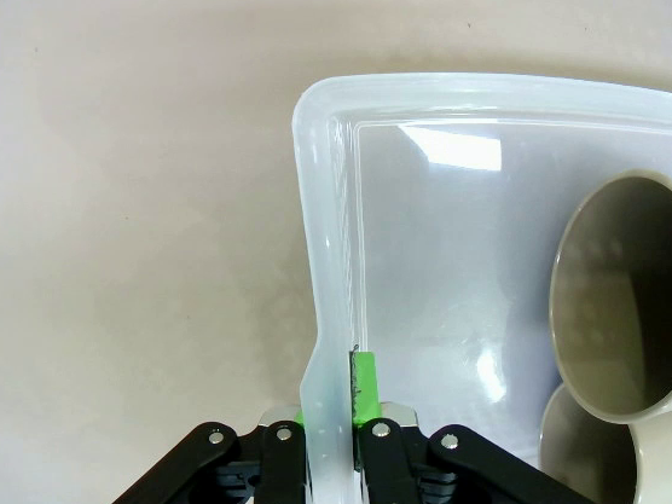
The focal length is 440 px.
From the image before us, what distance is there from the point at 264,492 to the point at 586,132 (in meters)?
0.172

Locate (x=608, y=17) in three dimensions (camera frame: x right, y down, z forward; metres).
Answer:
(0.114, -0.100, 0.140)

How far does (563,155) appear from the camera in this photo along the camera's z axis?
15.9cm

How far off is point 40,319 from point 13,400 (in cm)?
8.4

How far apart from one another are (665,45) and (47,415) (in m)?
0.394

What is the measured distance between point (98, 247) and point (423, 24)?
0.167 meters

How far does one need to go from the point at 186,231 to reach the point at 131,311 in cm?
5.3

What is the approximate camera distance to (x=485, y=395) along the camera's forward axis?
7.62 inches

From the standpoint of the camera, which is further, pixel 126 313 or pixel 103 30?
pixel 126 313

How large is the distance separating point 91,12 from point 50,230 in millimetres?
102

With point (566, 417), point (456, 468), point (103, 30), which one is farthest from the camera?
point (566, 417)

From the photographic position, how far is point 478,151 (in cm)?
16.0

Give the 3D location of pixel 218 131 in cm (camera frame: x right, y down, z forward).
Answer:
(-4.6, -4.7, 16.2)

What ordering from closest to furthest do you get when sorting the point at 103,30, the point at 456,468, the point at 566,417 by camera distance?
the point at 456,468 < the point at 103,30 < the point at 566,417

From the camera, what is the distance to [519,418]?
197mm

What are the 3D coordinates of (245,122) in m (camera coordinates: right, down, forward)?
(-0.034, -0.050, 0.161)

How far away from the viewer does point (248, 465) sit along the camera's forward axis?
0.320 feet

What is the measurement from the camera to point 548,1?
0.140m

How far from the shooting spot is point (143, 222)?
0.578 feet

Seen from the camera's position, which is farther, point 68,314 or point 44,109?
point 68,314

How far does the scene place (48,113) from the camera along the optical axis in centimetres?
15.8

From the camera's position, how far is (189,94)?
15.7 centimetres
